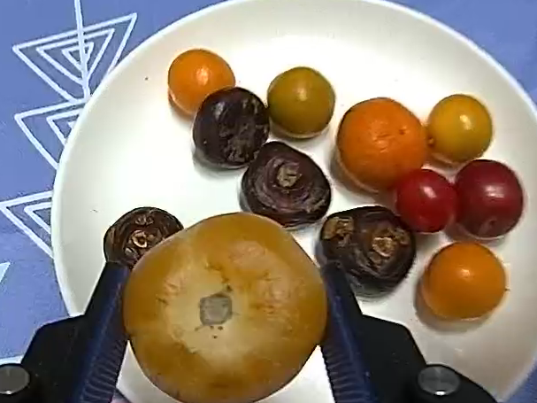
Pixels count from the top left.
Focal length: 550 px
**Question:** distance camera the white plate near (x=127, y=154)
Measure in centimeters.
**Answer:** 28.0 centimeters.

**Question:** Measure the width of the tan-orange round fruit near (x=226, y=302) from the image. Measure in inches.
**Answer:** 1.6 inches.

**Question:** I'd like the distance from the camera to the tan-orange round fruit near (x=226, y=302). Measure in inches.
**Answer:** 3.9 inches.

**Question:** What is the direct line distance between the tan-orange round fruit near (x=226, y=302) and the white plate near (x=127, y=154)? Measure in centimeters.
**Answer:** 18.9 centimeters.

